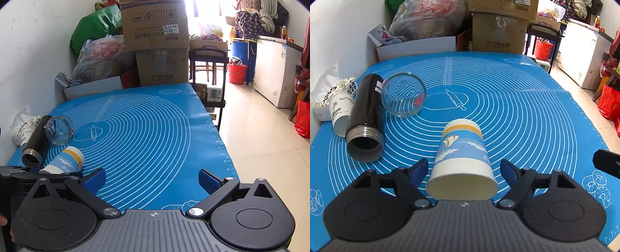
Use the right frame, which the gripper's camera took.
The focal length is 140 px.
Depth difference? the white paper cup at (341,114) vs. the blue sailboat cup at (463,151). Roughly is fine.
7 centimeters
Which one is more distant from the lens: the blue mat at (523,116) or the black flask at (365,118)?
the blue mat
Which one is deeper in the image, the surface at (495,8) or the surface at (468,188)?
the surface at (495,8)
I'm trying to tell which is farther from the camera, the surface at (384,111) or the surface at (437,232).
the surface at (384,111)
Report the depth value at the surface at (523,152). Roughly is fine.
20 centimeters
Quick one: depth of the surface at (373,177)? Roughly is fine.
8 centimeters
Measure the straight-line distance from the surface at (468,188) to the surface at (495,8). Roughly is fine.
55 centimeters
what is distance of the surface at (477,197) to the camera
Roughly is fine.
11 centimeters
